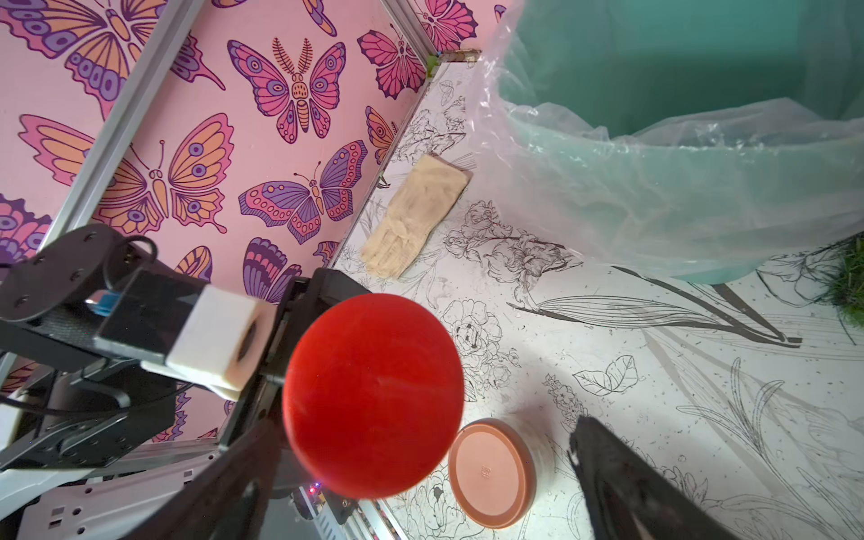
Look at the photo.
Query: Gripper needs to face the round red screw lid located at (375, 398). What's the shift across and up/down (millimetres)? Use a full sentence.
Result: To center the round red screw lid located at (375, 398) on the tool axis, the gripper moves 17 mm to the left and 7 mm up.
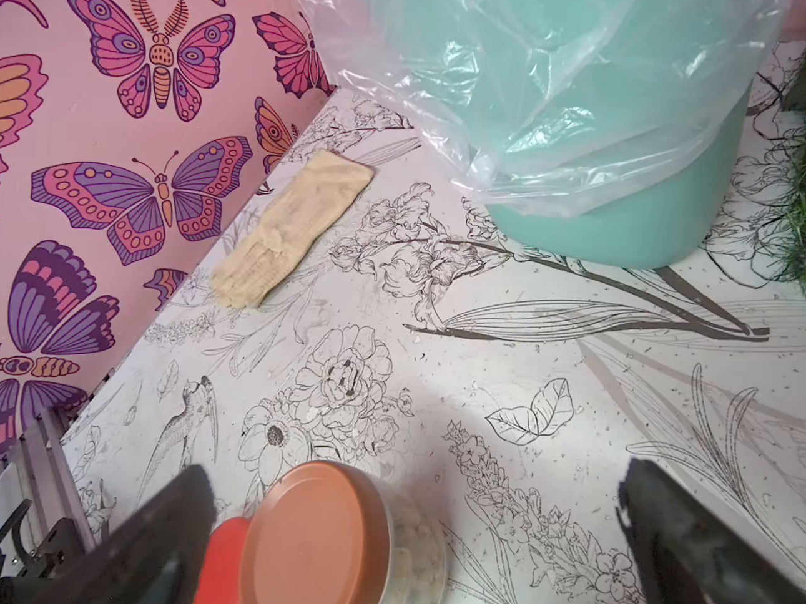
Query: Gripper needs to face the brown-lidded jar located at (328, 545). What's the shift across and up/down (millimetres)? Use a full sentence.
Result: To center the brown-lidded jar located at (328, 545) on the tool axis, the gripper moves 46 mm to the left and 134 mm down.
